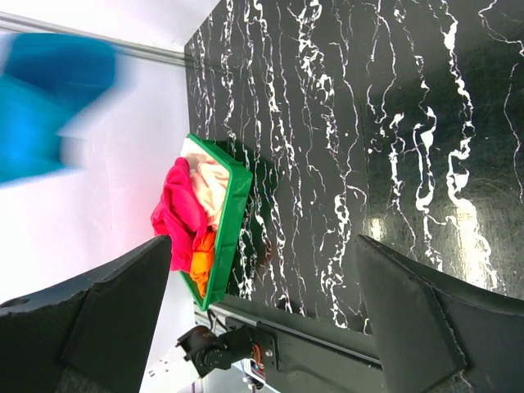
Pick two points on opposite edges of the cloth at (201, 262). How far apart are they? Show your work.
Real size ≈ 12.3 cm
Edge pixels: (196, 283), (209, 231)
Size in pixels = √((209 − 196)² + (283 − 231)²) = 54 px
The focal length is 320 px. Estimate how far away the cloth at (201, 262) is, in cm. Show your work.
Depth = focal length × real size / size in pixels = 320 × 12.3 / 54 = 72.9 cm
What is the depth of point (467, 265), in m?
0.342
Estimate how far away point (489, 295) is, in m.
0.080
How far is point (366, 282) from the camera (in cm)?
13.4
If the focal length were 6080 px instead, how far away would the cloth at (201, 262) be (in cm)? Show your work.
Depth = focal length × real size / size in pixels = 6080 × 12.3 / 54 = 1384.9 cm
